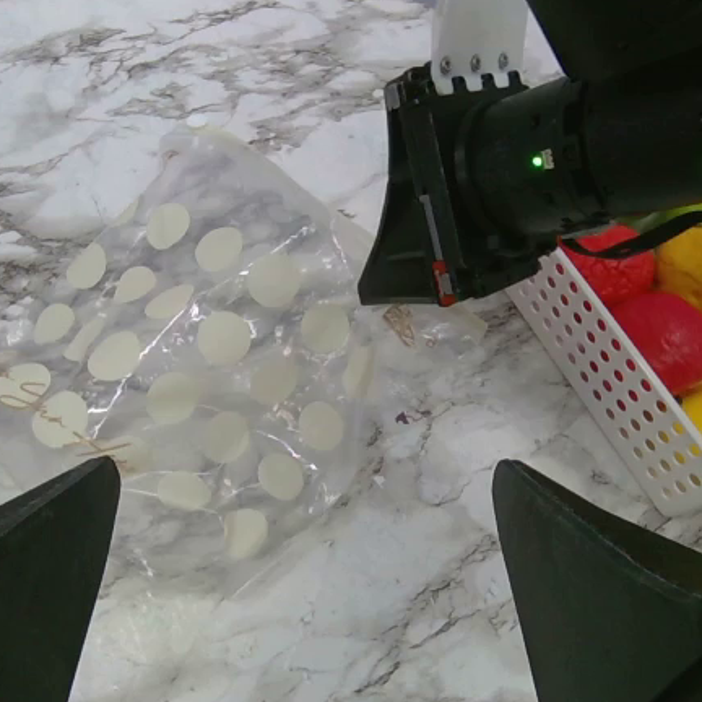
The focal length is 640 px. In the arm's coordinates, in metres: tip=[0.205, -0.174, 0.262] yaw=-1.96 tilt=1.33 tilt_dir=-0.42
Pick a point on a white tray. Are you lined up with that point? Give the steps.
White tray: pixel (605, 402)
Going straight down, the gripper lands at: (283, 609)
Error right in the picture ≈ 0.204 m
Error up in the picture ≈ 0.126 m
Picture right, in the arm's axes = (cos(yaw), sin(yaw)) = (cos(-1.96), sin(-1.96)) = (-0.379, -0.925)
Picture up, in the arm's axes = (-sin(yaw), cos(yaw)) = (0.925, -0.379)
Move = error right × picture right + error up × picture up = 0.204 × (-0.379, -0.925) + 0.126 × (0.925, -0.379) = (0.039, -0.236) m
Goal = tip + move = (0.205, -0.174) + (0.039, -0.236) = (0.244, -0.410) m
Distance to move = √(0.039² + (-0.236)²) = 0.239 m
Lined up (within 0.02 m)? 0.239 ≥ 0.02, so no
